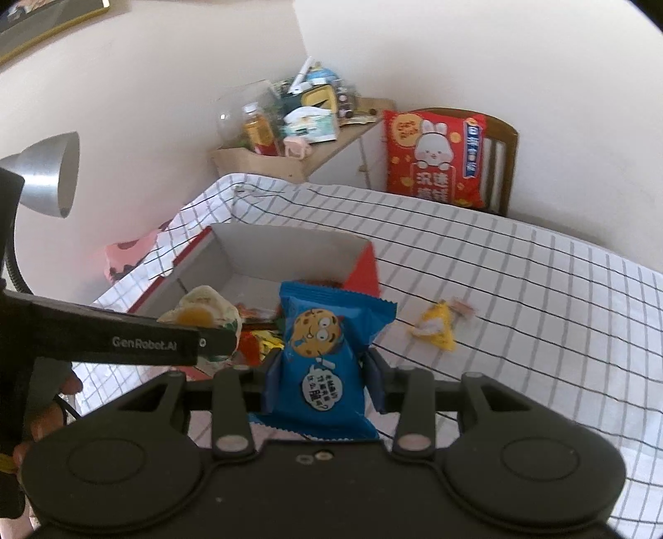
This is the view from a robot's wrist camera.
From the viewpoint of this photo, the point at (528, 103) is 71.7 centimeters away.
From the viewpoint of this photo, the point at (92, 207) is 58.7 centimeters away.
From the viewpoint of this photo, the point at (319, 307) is 13.9 centimeters away.
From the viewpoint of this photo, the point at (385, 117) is 94.5 centimeters away.
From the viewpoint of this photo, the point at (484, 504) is 3.6 centimeters away.
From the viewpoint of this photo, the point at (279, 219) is 62.8 centimeters away.
